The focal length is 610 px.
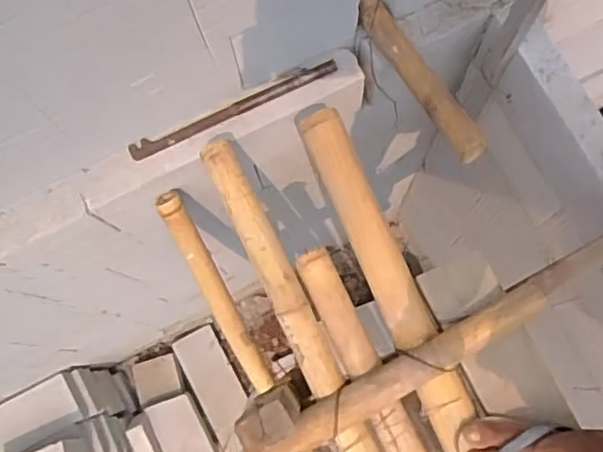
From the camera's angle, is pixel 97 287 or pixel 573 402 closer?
pixel 97 287

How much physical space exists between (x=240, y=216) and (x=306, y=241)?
4.516 ft

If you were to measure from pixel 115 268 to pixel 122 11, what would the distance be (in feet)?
2.768

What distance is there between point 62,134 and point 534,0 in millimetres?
822

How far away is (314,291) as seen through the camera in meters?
0.992

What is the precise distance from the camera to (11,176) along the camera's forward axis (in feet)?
3.448

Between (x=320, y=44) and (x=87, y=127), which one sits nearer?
(x=87, y=127)

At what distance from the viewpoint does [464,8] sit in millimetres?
1199

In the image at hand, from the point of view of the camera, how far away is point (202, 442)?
2711 mm

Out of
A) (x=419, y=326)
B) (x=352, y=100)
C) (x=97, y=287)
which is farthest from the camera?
(x=97, y=287)

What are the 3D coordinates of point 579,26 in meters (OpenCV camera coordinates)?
(0.752, -0.539, 1.616)

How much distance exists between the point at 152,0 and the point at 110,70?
14.2cm

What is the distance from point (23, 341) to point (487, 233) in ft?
4.341

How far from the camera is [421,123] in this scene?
1.749 m

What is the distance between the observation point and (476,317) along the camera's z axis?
939 mm

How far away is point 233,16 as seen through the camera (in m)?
0.950

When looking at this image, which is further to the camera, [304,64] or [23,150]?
[304,64]

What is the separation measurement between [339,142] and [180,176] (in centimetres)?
36.6

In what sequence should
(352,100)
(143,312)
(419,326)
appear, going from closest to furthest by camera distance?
(419,326) < (352,100) < (143,312)

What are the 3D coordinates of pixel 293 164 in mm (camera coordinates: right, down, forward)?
(-18, -146, 1436)

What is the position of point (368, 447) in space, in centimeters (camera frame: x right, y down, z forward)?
(10.2, 33.6, 94.7)

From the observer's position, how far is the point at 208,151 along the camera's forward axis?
3.363 ft

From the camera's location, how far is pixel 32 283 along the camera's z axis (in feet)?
4.427
